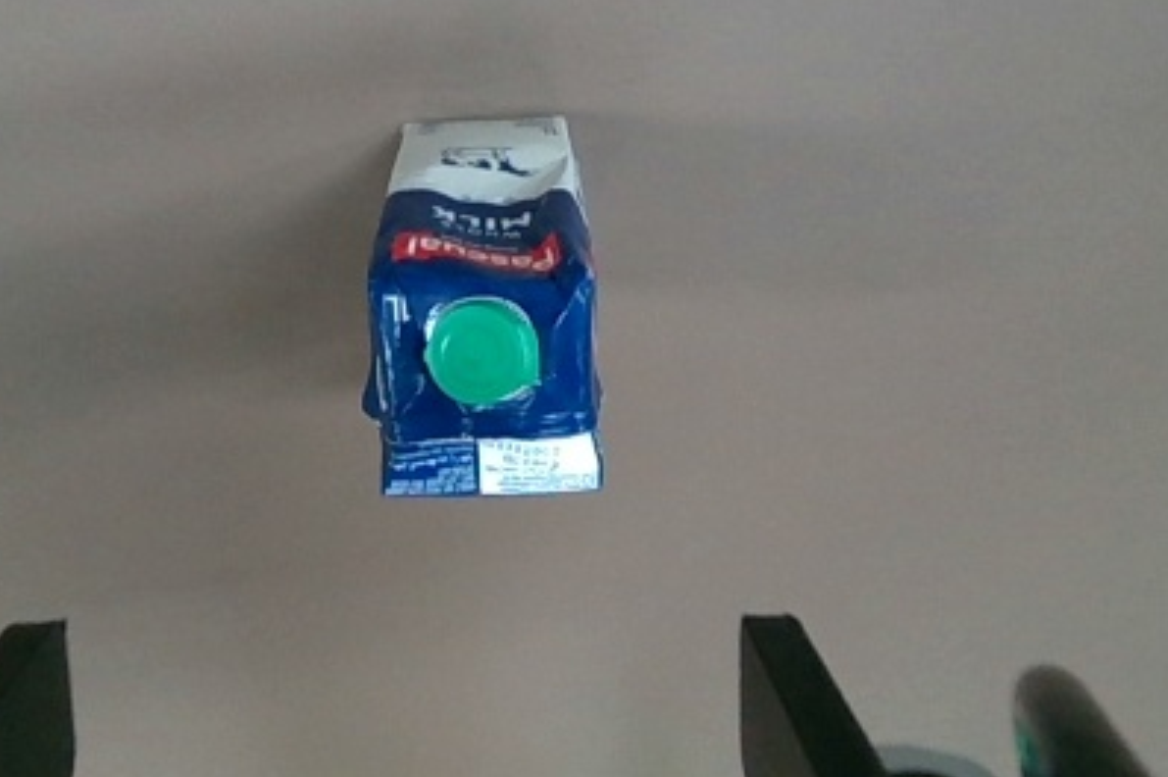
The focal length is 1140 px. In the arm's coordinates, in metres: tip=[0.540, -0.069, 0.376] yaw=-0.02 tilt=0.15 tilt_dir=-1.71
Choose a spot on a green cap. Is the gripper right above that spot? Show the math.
Green cap: at (483, 342)
Going straight down, the gripper lands at: (453, 225)
Offset right in the image: about 0.010 m
Offset up in the image: about -0.022 m
Image right, in the arm's axes = (cos(yaw), sin(yaw)) = (cos(-0.02), sin(-0.02)) = (1.000, -0.020)
Image up, in the arm's axes = (-sin(yaw), cos(yaw)) = (0.020, 1.000)
Move = offset right * image right + offset up * image up = 0.010 * (1.000, -0.020) + (-0.022) * (0.020, 1.000) = (0.010, -0.022) m
Target = tip + move = (0.540, -0.069) + (0.010, -0.022) = (0.550, -0.091) m
Distance to move = sqrt(0.010^2 + (-0.022)^2) = 0.024 m
Lined up (within 0.02 m)? 0.024 >= 0.02, so no
